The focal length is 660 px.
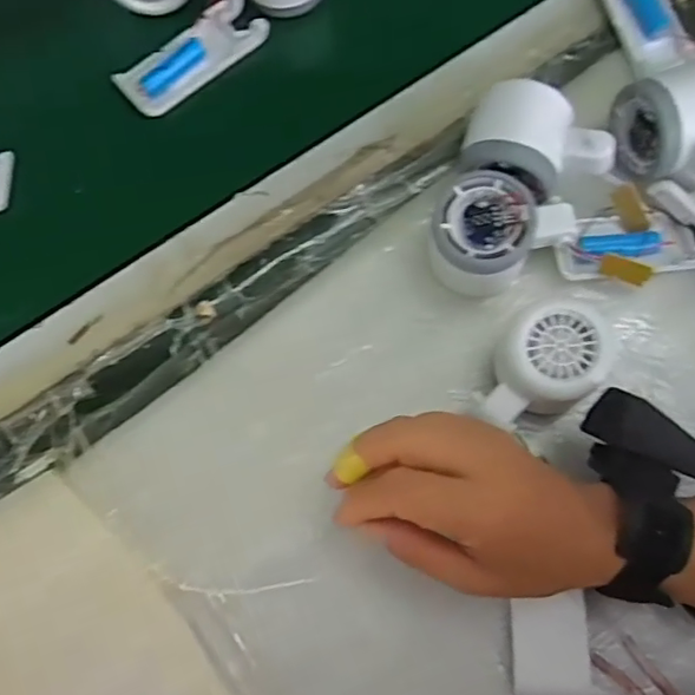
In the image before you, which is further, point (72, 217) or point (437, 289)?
point (72, 217)

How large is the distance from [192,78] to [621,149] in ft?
0.960

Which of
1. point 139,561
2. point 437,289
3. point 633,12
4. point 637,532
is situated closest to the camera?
point 637,532

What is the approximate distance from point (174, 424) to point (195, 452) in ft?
0.072

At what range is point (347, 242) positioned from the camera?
1.411 feet

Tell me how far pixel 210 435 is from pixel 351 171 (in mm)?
193

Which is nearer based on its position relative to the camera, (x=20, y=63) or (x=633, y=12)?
(x=633, y=12)

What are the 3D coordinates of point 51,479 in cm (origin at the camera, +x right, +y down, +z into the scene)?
(-17.2, 7.7, 38.8)

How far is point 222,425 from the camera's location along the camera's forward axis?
0.397 metres

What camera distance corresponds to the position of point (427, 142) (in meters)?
0.446

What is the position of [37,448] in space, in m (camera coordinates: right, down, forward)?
(-0.186, 0.062, 0.403)

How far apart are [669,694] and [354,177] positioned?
35.5cm

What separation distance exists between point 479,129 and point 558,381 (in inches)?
6.38

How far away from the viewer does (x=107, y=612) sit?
359mm

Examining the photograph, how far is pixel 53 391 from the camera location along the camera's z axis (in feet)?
1.356

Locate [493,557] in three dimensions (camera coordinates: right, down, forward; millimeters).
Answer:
(65, 94, 288)

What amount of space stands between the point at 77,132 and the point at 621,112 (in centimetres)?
41.3

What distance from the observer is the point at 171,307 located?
1.394ft

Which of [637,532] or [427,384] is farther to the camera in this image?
[427,384]

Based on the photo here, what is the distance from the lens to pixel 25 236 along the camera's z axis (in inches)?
22.31

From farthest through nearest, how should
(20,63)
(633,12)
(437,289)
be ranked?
(20,63)
(633,12)
(437,289)

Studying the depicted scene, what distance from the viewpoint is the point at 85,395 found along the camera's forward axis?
41.2 cm

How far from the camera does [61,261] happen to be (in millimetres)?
581
